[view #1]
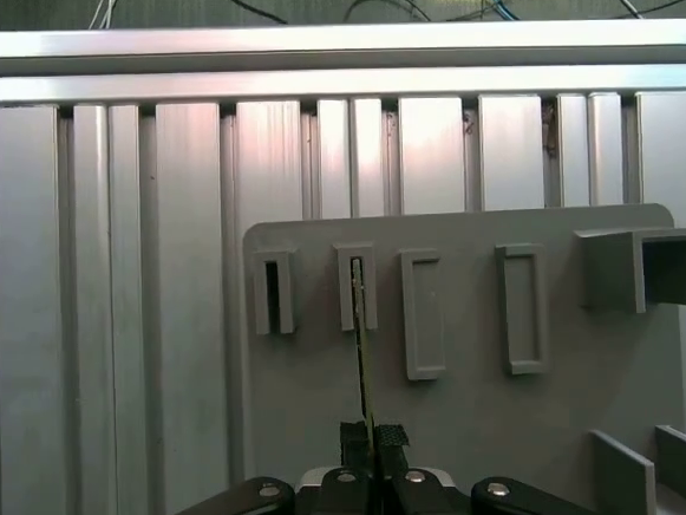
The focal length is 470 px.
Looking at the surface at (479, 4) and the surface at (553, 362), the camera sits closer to the surface at (553, 362).
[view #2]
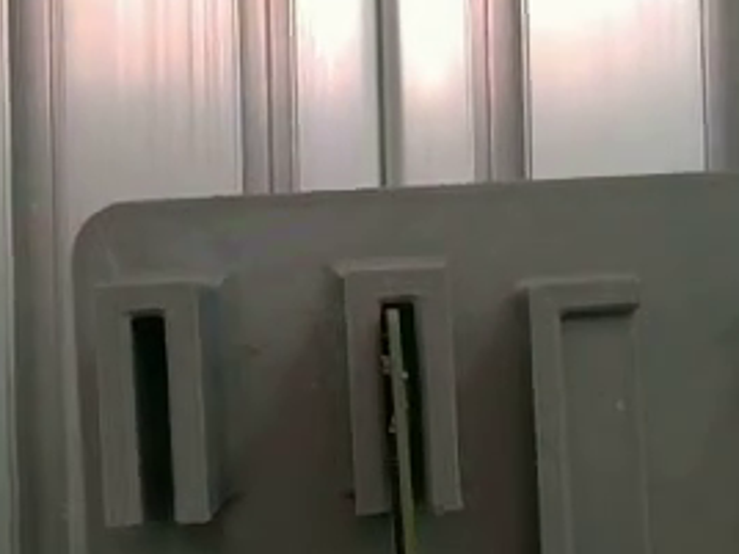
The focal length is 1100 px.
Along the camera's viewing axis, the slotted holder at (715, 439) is 17.9 cm out.
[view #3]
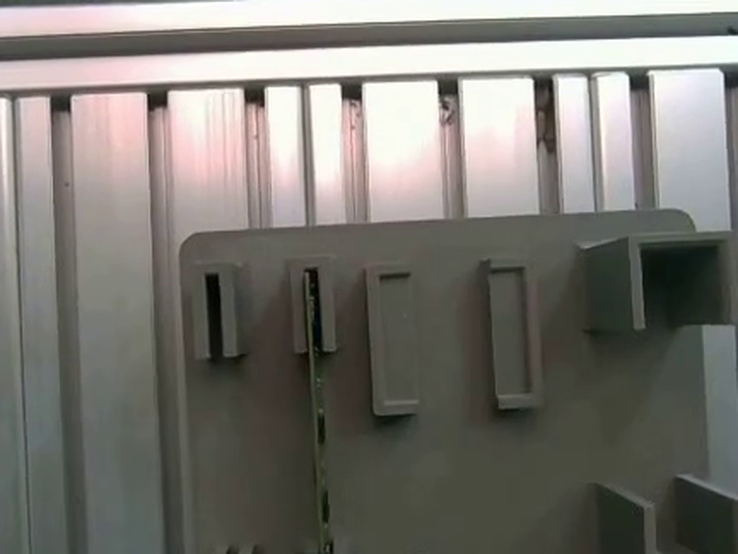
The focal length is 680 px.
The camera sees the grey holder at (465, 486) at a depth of 26.6 cm.
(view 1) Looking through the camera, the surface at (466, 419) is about 22.0 cm away.
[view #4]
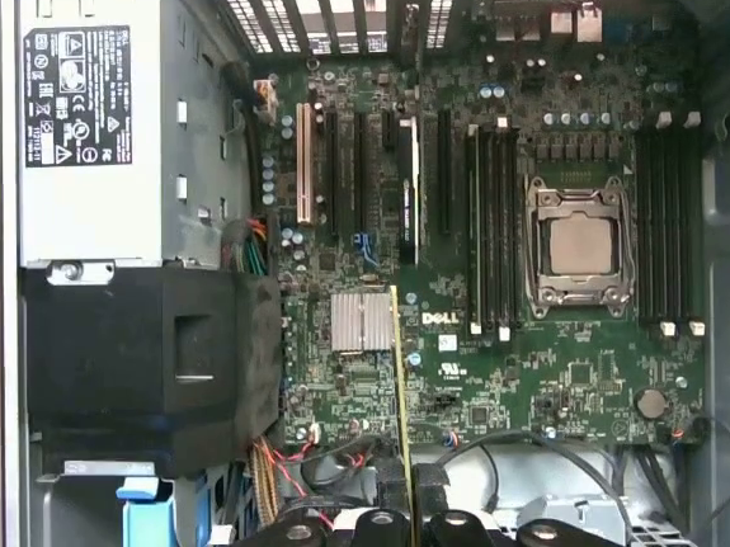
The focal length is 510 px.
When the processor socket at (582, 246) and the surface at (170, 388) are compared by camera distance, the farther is the processor socket at (582, 246).
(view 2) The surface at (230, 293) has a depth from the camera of 17.8 cm.
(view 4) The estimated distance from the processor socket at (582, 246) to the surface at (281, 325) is 22.0 cm.
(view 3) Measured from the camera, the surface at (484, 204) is 28.2 cm away.
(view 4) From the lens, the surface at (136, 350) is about 22.7 cm away.
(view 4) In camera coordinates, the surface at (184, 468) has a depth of 23.6 cm.
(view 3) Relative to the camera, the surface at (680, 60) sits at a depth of 29.3 cm.
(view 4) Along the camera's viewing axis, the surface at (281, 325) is 34.5 cm out.
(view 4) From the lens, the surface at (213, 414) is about 24.7 cm away.
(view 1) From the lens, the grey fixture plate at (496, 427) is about 22.0 cm away.
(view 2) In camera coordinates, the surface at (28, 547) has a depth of 18.3 cm.
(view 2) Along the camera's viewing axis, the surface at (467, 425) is 17.7 cm out.
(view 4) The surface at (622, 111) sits 36.6 cm from the camera.
